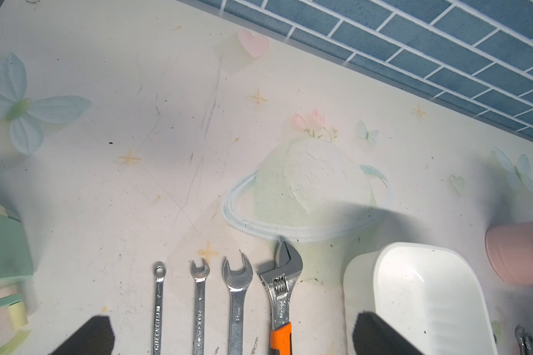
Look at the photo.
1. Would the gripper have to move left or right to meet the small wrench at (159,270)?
left
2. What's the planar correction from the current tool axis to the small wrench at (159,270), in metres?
left 0.077, down 0.126
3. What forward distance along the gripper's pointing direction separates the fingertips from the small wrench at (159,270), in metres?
0.138
